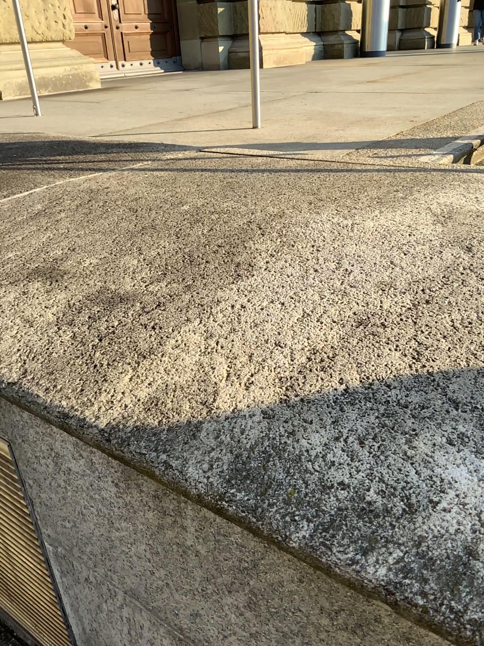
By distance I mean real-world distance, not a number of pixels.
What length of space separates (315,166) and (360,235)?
2.10ft

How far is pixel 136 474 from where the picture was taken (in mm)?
811

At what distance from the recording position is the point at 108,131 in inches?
102

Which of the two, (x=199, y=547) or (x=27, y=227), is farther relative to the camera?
(x=27, y=227)

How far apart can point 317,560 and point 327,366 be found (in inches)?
9.9

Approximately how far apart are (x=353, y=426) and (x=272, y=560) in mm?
247

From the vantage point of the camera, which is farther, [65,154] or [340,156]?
[65,154]

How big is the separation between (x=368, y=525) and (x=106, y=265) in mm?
703

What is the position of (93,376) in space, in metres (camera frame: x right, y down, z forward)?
(-0.19, 0.08, 0.68)

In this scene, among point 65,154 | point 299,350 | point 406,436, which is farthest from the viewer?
point 65,154

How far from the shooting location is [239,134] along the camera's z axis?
2377mm

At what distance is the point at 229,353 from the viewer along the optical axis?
0.70 meters

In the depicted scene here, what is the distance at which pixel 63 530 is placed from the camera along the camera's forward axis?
1106 mm

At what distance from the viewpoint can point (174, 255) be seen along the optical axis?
101 cm

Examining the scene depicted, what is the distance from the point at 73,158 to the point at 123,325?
52.0 inches

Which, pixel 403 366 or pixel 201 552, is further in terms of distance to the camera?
pixel 201 552

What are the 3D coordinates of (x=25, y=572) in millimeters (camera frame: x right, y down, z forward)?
(-557, 663, 1386)

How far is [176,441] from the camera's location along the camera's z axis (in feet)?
1.84

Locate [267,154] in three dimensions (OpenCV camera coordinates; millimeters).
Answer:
(90, -552, 1830)

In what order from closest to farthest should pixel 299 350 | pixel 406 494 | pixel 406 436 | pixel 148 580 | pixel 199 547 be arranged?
pixel 406 494
pixel 406 436
pixel 299 350
pixel 199 547
pixel 148 580

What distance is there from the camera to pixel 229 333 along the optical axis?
0.74 meters

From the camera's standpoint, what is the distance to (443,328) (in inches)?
27.9

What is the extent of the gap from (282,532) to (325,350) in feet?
0.90
